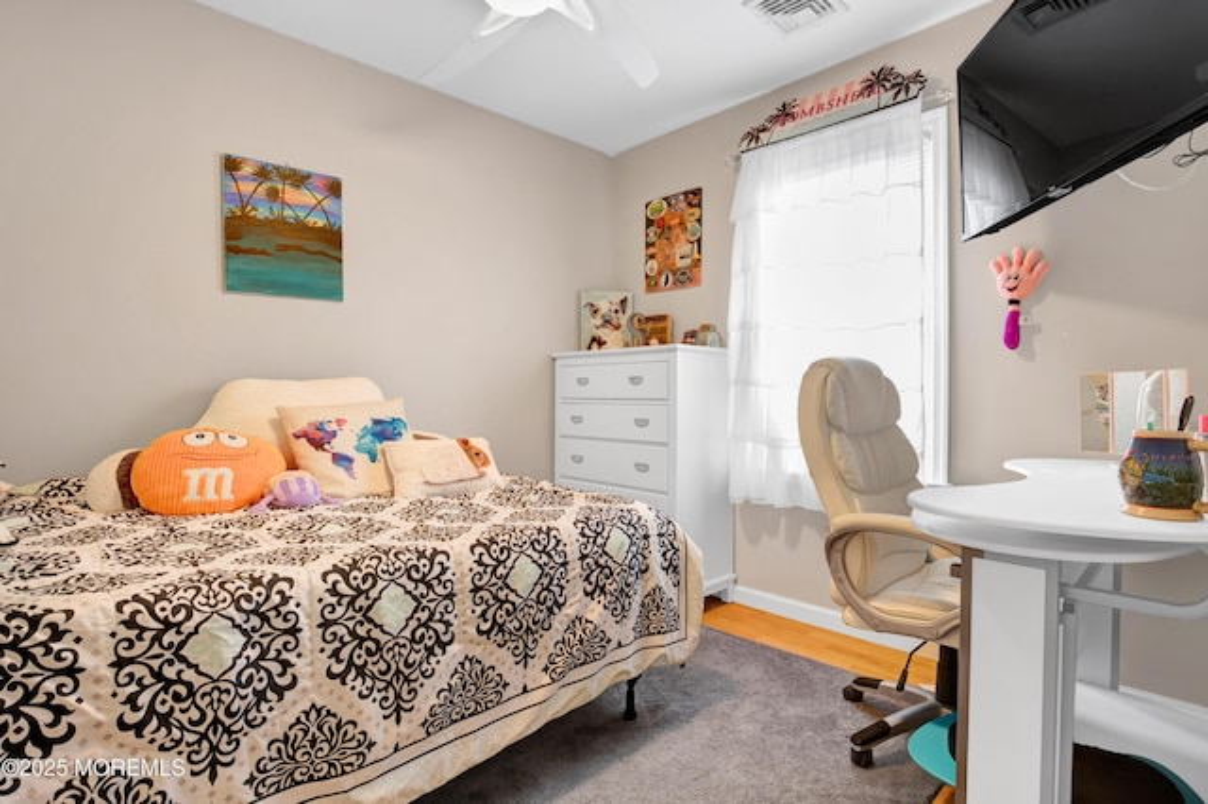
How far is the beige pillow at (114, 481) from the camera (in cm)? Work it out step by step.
Edge pixels: (115, 452), (115, 513)
Actual size ≈ 18.9 cm
Size in pixels = 513 - 452 = 61 px
Focal length ≈ 620 px
Depth = focal length · actual size / size in pixels = 620 · 18.9 / 61 = 192.1 cm
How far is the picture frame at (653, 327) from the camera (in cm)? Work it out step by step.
Edge pixels: (628, 329), (673, 329)
Actual size ≈ 25.7 cm
Size in pixels = 673 - 628 = 45 px
Depth = focal length · actual size / size in pixels = 620 · 25.7 / 45 = 354.1 cm
